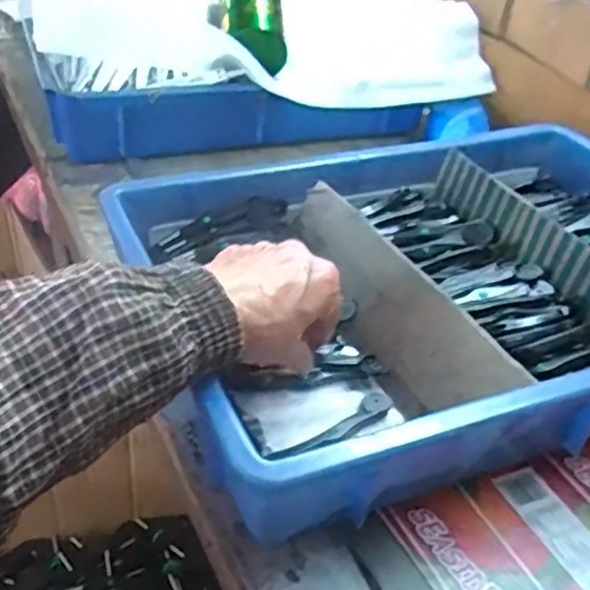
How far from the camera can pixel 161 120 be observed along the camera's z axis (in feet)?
2.27

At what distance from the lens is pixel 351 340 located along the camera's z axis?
488 mm

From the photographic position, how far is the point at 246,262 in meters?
0.37

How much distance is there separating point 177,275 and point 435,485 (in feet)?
0.65

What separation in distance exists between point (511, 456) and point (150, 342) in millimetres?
238

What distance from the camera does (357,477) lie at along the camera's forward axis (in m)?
0.33

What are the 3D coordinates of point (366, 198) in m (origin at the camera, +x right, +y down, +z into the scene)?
(0.059, -0.081, 0.590)

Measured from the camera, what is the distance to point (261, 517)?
0.34 m

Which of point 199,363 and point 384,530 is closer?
point 199,363

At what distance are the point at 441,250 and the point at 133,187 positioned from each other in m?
0.24

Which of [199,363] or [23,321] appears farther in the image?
[199,363]

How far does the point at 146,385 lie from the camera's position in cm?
29.5

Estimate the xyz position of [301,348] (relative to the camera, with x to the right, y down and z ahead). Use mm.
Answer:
(3, 31, 397)

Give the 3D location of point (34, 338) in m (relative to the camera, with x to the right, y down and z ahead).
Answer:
(-0.109, 0.018, 0.276)

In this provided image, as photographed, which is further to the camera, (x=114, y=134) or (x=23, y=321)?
(x=114, y=134)

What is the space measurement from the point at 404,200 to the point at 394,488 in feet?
0.94

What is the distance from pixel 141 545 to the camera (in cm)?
61.7

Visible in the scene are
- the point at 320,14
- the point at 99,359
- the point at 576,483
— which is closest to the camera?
the point at 99,359

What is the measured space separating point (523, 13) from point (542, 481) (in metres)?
0.56

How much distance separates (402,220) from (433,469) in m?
0.25

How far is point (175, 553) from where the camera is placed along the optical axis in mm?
615

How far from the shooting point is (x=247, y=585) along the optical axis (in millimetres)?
342

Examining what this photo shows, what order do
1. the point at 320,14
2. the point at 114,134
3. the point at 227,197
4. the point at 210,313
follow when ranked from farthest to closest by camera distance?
the point at 320,14 → the point at 114,134 → the point at 227,197 → the point at 210,313
